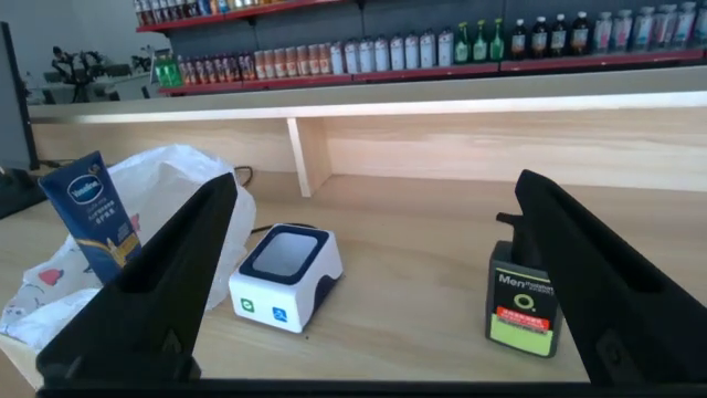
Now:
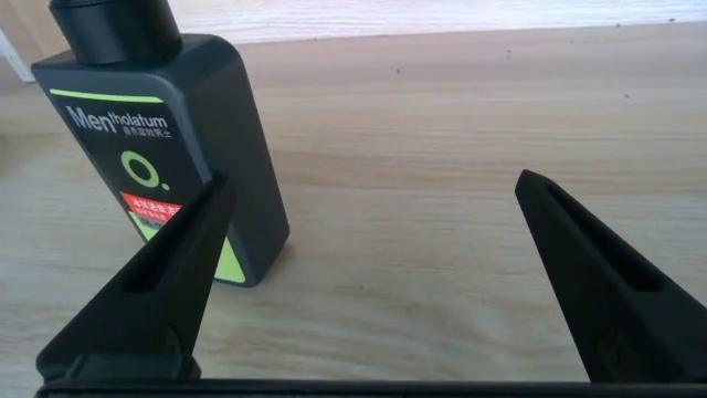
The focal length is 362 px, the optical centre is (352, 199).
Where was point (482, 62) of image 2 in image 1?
[641, 221]
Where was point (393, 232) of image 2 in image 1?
hidden
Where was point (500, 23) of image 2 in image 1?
[647, 185]
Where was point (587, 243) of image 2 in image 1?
on the gripper
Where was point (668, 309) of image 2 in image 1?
on the gripper
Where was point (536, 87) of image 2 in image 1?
[691, 249]
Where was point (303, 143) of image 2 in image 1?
hidden
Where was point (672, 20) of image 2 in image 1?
out of view
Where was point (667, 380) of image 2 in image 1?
on the gripper
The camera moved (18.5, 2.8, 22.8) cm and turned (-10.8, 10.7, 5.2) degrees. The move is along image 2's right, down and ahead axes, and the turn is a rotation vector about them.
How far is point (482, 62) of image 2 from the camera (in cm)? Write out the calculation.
In image 1: (641, 221)
Lens distortion: small
Without the rotation = (641, 221) rotated by (10.8, -10.7, -5.2) degrees = (544, 133)
Disparity in y = 133 - 62 = 71 px
Pixels from centre = 133 - 199 = -66 px
Depth = (focal length * move down - pixels from centre * move ahead) / disparity = (362 * 2.8 - (-66) * 22.8) / 71 = (1013.6 - (-1504.8)) / 71 = 2518.4 / 71 = 35.5 cm
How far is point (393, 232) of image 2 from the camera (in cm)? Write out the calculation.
In image 1: hidden, so can't triangulate
Depth ≈ 18.7 cm
